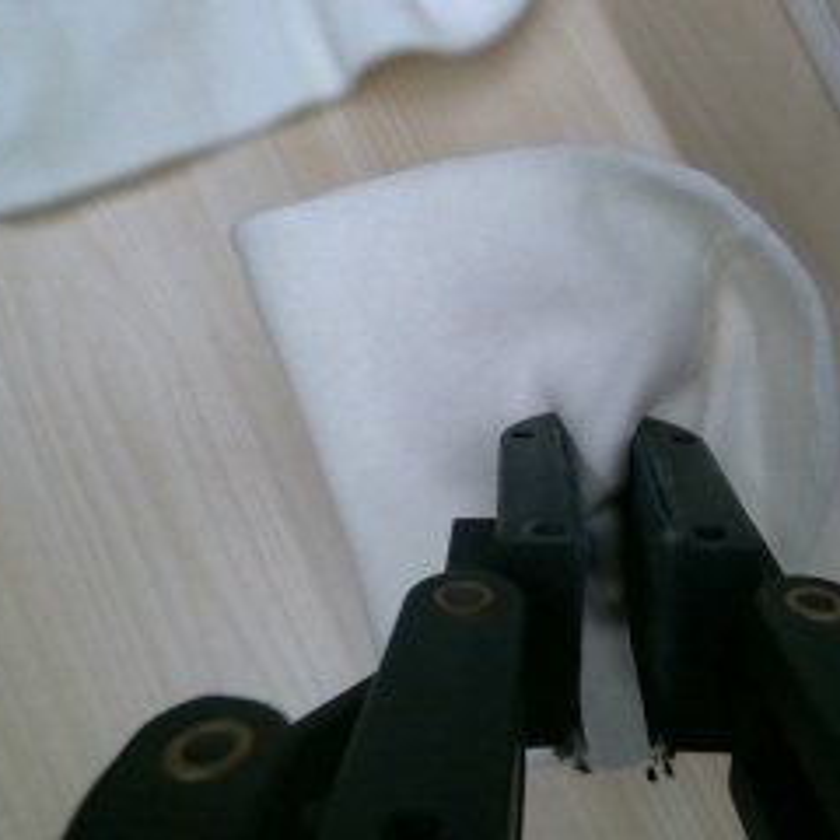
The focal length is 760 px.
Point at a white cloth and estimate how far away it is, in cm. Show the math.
Position in the image: (502, 288)
Endpoints: (306, 419), (823, 328)
Size in the image = sqrt((823 - 306)**2 + (419 - 328)**2) = 525 px
Real size ~ 7.5 cm
Depth = focal length * real size / size in the image = 760 * 7.5 / 525 = 10.9 cm
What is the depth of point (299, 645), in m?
0.168
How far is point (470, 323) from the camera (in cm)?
10.5
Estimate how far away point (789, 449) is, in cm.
11.0
